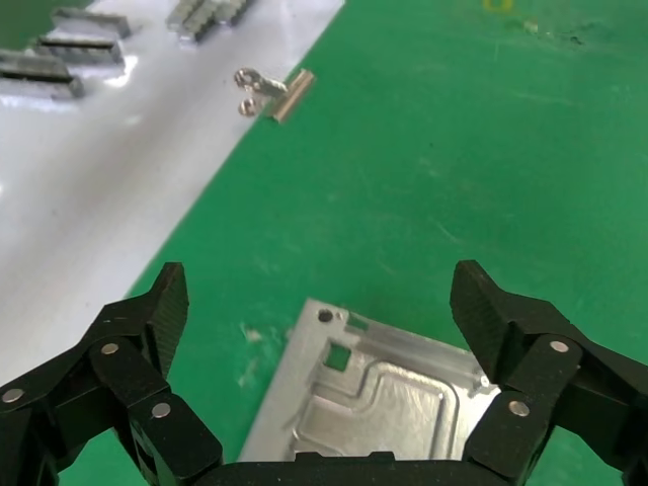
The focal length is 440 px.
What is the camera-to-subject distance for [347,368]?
216 mm

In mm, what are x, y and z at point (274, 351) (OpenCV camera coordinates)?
(-25, 56, 223)

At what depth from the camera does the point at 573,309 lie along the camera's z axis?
23.2 centimetres

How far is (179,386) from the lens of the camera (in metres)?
0.21

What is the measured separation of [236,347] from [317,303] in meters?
0.05

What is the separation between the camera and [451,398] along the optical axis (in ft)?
0.68

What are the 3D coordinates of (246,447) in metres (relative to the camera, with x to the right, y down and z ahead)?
(-0.035, 0.092, 0.195)

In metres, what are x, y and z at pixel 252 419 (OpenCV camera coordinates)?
(-0.034, 0.083, 0.204)

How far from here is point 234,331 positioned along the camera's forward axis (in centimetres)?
22.9

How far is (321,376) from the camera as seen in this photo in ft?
0.70

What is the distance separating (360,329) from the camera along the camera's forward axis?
227 millimetres

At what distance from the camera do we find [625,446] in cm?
10.4

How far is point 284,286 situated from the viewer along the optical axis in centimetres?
24.3
